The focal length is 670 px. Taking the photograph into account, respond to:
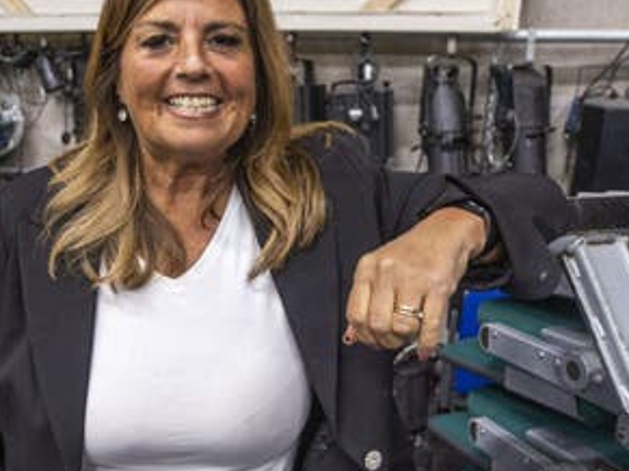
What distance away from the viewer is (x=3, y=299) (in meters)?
0.94

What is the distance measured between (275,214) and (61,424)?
1.32 ft

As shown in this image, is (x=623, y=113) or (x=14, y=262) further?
(x=623, y=113)

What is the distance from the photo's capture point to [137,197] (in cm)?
99

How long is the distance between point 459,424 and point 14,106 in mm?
2689

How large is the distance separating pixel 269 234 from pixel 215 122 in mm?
175

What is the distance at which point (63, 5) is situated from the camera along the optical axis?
113 inches

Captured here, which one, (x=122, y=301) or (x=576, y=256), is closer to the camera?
(x=576, y=256)

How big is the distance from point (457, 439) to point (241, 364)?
584 millimetres

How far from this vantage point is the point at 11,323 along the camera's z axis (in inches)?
36.7

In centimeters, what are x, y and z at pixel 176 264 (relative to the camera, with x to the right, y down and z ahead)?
(-20, 4, 94)

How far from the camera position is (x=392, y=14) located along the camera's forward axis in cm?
249

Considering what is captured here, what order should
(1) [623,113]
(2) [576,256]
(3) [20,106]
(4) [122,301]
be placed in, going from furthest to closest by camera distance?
(3) [20,106] > (1) [623,113] > (4) [122,301] > (2) [576,256]

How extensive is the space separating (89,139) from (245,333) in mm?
421

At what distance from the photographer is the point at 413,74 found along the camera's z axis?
9.15 feet

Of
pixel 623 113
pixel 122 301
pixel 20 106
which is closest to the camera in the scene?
pixel 122 301

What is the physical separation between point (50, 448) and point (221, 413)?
0.26 metres

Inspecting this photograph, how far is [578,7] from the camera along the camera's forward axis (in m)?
2.62

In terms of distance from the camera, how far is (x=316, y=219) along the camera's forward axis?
94cm

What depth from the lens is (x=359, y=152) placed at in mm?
1075

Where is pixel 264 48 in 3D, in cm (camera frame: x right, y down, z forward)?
(-8, -28, 100)

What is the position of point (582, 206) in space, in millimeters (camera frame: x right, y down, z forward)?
(348, -38, 914)

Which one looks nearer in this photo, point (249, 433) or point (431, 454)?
point (249, 433)
